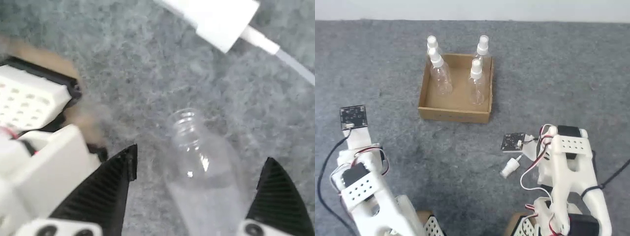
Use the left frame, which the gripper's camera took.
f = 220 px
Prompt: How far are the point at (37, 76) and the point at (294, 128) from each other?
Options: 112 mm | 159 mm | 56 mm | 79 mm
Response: 159 mm

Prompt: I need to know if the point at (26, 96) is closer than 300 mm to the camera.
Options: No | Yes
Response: Yes

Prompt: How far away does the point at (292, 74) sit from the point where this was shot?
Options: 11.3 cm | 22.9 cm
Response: 11.3 cm

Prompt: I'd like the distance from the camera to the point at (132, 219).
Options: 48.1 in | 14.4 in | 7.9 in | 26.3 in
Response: 7.9 in

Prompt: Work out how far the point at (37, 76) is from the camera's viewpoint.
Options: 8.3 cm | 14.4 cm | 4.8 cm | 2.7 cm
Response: 14.4 cm

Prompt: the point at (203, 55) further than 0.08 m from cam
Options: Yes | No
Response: Yes

